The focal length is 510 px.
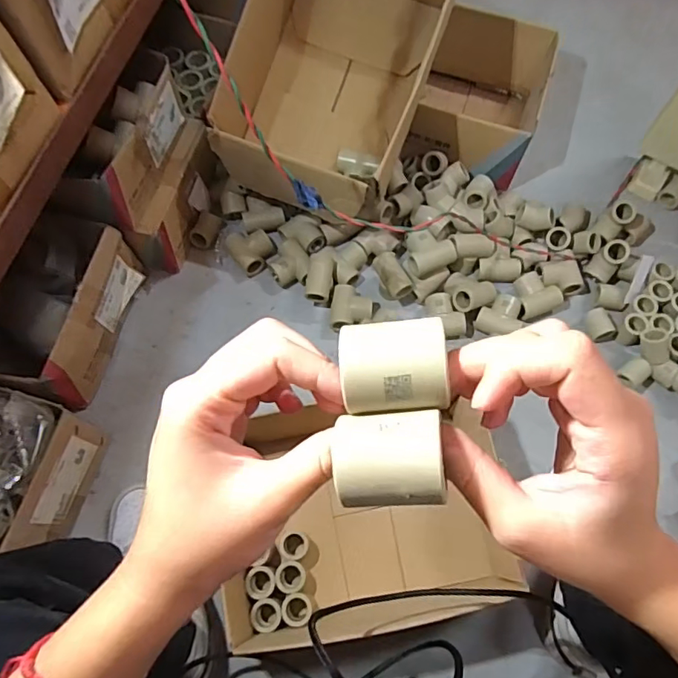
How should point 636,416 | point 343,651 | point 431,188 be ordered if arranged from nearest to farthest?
point 636,416 < point 343,651 < point 431,188

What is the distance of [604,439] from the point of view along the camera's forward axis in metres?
0.152

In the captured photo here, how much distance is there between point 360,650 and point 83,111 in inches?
24.99

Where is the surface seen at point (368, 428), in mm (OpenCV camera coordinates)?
(11, 32, 177)

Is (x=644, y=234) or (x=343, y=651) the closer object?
(x=343, y=651)

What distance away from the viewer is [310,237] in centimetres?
75.7

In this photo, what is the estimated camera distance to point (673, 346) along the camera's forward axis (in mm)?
685

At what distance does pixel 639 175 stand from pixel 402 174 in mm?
377

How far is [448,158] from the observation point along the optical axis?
766 millimetres

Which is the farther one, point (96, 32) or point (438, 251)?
point (438, 251)

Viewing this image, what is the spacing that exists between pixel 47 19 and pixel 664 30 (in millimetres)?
1066

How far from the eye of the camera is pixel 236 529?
6.94 inches

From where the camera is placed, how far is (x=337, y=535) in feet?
2.041

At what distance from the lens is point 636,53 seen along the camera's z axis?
3.118 feet

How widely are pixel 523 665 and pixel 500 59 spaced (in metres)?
0.872

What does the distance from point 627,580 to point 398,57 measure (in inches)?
28.26

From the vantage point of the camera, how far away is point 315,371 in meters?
0.185

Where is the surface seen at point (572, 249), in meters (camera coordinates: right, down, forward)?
(0.345, -0.129, 0.734)

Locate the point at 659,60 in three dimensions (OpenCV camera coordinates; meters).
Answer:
(0.615, -0.531, 0.961)

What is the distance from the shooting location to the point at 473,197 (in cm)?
74.7

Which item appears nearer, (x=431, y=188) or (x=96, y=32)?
(x=96, y=32)

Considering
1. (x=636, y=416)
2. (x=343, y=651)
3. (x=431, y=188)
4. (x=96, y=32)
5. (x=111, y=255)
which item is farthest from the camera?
(x=431, y=188)

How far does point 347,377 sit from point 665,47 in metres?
1.153
